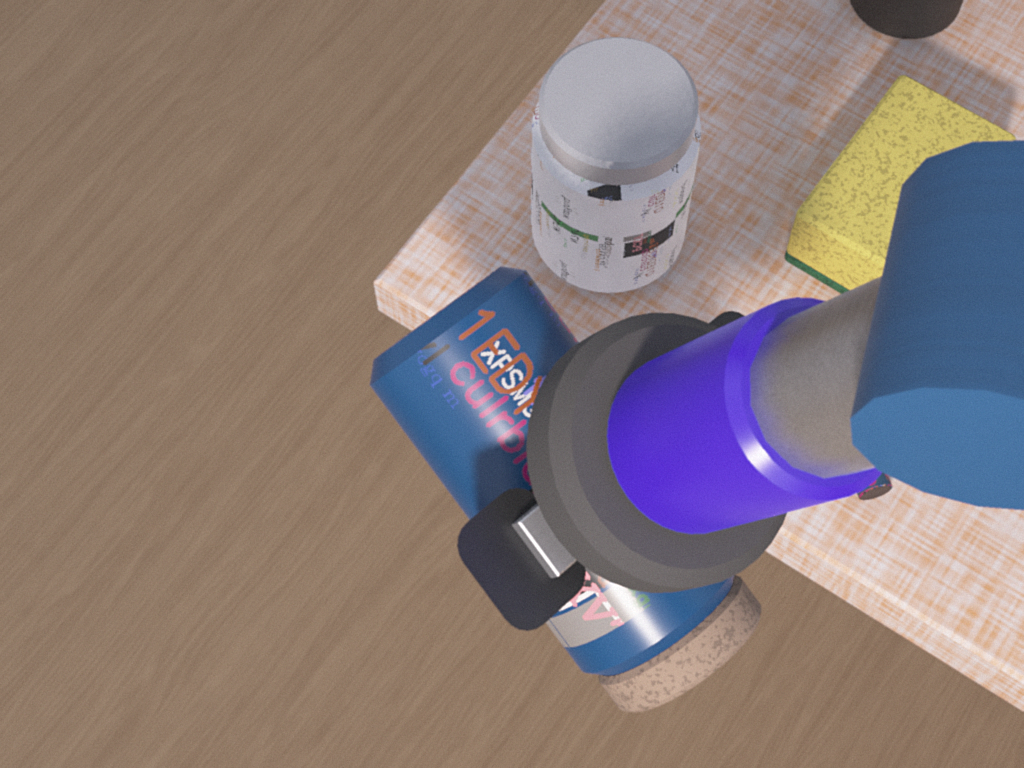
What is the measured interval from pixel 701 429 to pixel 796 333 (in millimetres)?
39

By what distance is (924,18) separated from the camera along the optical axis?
29.53 inches

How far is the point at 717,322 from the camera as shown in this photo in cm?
52.9

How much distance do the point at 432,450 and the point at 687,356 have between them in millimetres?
125

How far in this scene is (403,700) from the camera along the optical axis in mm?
1538

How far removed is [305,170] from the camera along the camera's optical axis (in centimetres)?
178.7

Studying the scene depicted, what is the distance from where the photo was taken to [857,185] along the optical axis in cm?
68.9

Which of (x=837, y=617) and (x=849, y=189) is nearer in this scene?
(x=849, y=189)

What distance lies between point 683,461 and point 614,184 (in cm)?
22.5

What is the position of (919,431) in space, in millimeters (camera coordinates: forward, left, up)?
(339, -83, -10)

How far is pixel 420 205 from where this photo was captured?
1.767m

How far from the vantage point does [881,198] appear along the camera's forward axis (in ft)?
2.252

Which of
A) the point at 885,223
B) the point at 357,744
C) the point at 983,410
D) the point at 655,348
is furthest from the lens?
the point at 357,744

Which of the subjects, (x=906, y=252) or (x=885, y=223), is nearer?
(x=906, y=252)

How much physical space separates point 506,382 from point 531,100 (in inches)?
10.69

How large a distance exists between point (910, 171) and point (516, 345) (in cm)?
25.0

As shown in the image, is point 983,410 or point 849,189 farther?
point 849,189

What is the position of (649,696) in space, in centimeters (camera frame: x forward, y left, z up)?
(53.4, -4.4, -10.1)

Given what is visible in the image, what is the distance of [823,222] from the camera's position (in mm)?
682

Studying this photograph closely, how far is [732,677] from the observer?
5.067ft

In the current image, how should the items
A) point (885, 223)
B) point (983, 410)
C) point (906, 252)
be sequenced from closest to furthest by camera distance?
point (983, 410) → point (906, 252) → point (885, 223)

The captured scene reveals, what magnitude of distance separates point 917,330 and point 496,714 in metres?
1.245

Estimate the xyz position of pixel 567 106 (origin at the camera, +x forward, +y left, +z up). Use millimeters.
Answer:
(635, -21, 106)
